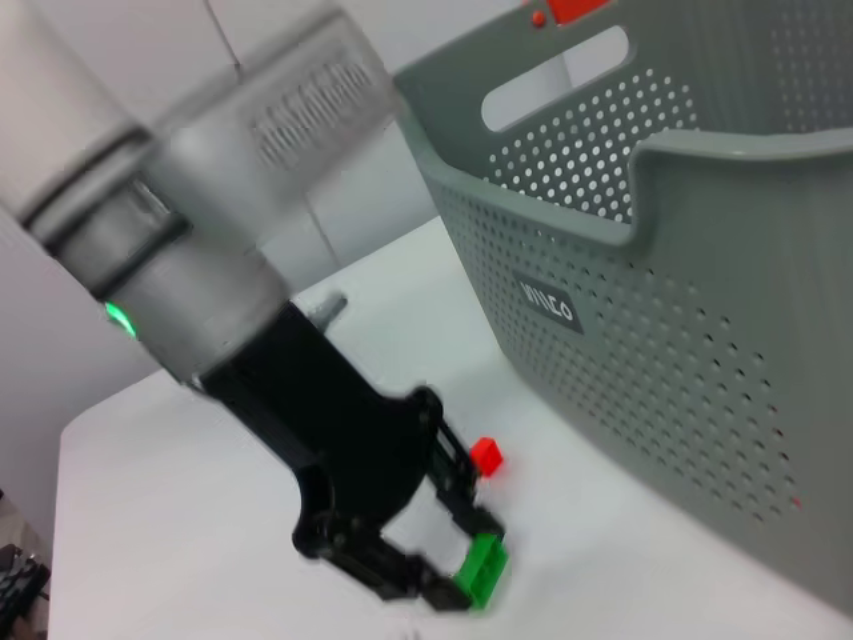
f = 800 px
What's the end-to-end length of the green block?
Probably 0.028 m.
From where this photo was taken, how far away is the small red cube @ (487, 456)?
Approximately 0.419 m.
